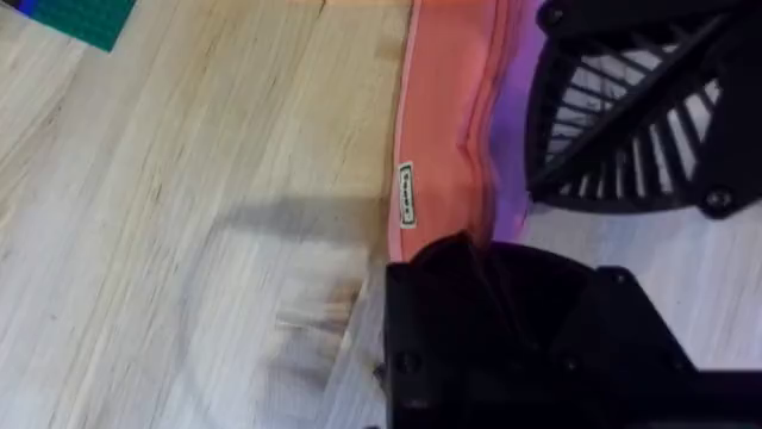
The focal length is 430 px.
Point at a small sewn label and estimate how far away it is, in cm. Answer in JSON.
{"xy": [406, 167], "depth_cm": 22.7}
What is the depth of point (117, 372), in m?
0.27
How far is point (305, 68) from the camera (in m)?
0.29
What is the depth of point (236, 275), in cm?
28.0
